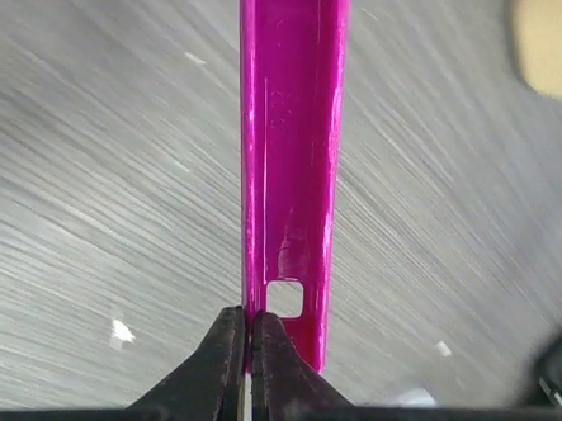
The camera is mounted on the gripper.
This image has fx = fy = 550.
Q: How far off is the point at 34,264 from whoever took this picture?
Options: 12.3 cm | 7.1 cm | 21.3 cm
A: 21.3 cm
Q: Depth of the point at 522,228 from the viewer?
Options: 87.4 cm | 43.3 cm
A: 43.3 cm
Q: If you stretched a string from the point at 459,264 straight to the point at 510,400, how long would it be?
Options: 7.9 cm | 13.8 cm | 24.2 cm | 42.5 cm
A: 24.2 cm
